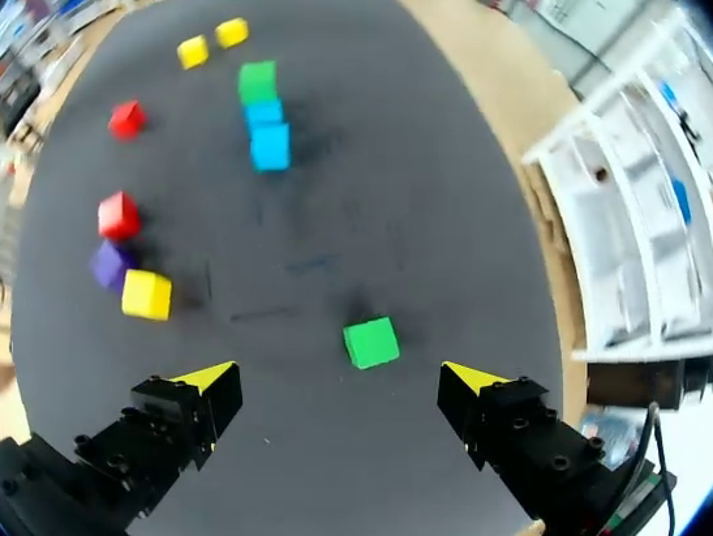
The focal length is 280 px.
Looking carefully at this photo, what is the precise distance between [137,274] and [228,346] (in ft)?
0.30

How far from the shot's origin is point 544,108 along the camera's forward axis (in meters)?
1.45

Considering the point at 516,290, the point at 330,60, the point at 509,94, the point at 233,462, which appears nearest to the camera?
the point at 233,462

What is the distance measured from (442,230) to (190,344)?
23.8 cm

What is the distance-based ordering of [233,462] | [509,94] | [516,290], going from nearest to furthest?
[233,462] → [516,290] → [509,94]

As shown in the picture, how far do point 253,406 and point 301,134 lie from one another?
0.24m

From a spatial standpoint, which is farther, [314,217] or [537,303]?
[537,303]

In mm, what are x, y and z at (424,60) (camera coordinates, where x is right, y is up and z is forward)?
(100, 300, 307)

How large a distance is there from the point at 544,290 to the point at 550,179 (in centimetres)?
128.5

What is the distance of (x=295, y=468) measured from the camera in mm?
175

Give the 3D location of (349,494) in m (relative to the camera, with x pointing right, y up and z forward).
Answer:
(-0.004, -0.193, 0.176)

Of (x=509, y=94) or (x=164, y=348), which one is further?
(x=509, y=94)

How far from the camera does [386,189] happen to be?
0.24m

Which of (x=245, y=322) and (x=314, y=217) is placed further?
(x=314, y=217)

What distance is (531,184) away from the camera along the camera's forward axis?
1220mm

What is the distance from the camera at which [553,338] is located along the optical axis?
0.24m

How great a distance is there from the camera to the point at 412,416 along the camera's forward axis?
0.20m

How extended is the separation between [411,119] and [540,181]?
4.436 feet

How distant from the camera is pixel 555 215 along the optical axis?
1.14 meters

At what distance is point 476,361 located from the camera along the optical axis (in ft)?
0.72

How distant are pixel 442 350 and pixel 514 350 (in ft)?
0.27

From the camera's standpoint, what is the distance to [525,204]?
0.27 m

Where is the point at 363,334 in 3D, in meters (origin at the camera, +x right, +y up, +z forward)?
(0.004, -0.044, 0.180)
